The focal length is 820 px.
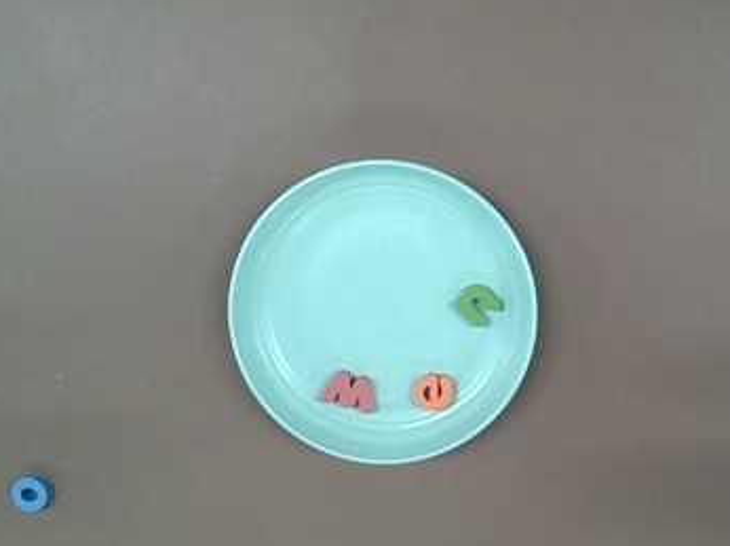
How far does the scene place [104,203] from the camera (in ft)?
1.870

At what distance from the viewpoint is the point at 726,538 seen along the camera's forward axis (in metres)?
0.534

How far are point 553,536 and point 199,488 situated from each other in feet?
0.820

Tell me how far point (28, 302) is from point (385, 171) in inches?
10.43

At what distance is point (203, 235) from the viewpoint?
1.845 feet

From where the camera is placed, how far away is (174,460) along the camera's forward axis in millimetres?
586

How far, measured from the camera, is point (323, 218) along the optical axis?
0.538 metres

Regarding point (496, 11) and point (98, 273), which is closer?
point (496, 11)

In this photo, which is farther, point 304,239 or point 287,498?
point 287,498

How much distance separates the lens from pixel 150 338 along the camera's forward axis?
57.7 cm

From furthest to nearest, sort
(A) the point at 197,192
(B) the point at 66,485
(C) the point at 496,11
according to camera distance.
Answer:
(B) the point at 66,485, (A) the point at 197,192, (C) the point at 496,11

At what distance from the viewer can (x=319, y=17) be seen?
1.750 ft

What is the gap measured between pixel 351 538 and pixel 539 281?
223 mm

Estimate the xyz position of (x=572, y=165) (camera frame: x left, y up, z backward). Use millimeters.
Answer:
(-135, 70, -520)

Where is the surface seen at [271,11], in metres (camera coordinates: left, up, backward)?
(0.059, 0.168, -0.538)

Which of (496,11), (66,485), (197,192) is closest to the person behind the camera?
(496,11)

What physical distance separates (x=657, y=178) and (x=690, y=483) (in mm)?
210

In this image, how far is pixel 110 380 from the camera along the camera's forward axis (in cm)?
58.5

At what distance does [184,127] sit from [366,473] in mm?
262

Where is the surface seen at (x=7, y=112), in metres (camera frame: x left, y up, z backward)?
(0.234, 0.106, -0.572)

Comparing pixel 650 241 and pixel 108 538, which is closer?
pixel 650 241

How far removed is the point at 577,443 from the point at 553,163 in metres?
0.190

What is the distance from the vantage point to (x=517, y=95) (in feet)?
1.707
